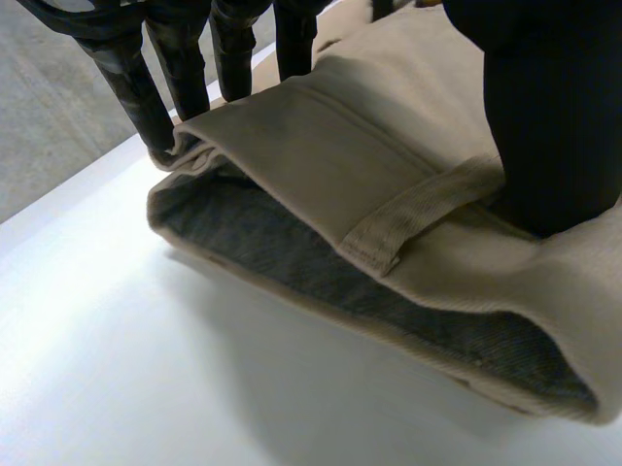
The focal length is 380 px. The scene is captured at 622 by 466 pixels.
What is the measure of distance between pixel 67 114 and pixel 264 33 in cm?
34.6

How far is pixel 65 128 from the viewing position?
1.647 ft

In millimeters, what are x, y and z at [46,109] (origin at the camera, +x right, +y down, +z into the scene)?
(-341, -163, 484)

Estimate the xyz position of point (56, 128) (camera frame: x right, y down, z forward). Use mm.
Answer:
(-334, -141, 496)

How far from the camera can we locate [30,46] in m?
0.461

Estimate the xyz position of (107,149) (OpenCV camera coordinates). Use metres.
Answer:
(-0.291, -0.124, 0.540)

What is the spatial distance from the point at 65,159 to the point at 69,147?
0.018 metres

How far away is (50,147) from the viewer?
495mm

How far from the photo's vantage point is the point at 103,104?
52.4cm

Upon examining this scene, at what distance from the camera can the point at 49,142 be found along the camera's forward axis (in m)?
0.493

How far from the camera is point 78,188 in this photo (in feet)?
1.390

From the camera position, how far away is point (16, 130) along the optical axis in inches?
18.46

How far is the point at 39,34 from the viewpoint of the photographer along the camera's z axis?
1.524ft

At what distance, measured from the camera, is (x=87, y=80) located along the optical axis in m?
0.506
